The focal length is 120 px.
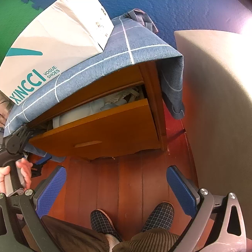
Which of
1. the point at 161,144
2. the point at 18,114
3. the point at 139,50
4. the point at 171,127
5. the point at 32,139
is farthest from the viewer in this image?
the point at 171,127

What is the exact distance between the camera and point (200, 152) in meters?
0.281

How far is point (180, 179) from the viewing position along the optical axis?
3.10 inches

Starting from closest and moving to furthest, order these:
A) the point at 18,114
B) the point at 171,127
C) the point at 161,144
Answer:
the point at 18,114, the point at 161,144, the point at 171,127

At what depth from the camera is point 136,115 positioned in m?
0.213

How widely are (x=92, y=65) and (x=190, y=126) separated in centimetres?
35.2

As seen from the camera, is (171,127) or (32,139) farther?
(171,127)

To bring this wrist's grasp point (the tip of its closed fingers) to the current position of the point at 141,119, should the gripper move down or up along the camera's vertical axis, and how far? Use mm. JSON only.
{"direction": "up", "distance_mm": 56}

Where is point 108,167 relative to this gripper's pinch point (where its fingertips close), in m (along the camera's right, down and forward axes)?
(-0.077, 0.167, 0.445)

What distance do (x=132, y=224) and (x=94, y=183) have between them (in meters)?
0.287

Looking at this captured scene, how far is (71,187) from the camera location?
566 mm

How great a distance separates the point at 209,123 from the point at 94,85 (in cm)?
23.0

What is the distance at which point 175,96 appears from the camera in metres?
0.173

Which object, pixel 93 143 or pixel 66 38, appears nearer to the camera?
pixel 66 38

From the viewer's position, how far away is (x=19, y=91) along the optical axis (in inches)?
6.95

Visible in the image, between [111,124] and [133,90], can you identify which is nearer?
[111,124]

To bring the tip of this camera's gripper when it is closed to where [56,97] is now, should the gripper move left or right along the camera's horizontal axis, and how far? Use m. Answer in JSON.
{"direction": "left", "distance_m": 0.086}

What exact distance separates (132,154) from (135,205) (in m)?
0.242

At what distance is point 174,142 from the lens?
530 mm

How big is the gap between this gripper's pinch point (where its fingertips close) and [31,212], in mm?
100

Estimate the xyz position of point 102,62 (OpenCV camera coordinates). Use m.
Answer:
(-0.025, -0.071, 0.118)

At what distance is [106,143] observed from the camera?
313 mm

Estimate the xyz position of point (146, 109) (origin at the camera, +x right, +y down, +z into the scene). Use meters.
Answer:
(0.034, -0.028, 0.198)

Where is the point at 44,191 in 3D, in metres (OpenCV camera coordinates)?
(-0.055, 0.045, 0.058)

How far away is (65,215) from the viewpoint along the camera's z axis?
0.476m

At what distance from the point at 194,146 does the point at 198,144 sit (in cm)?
4.9

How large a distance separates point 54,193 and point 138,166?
49.1 centimetres
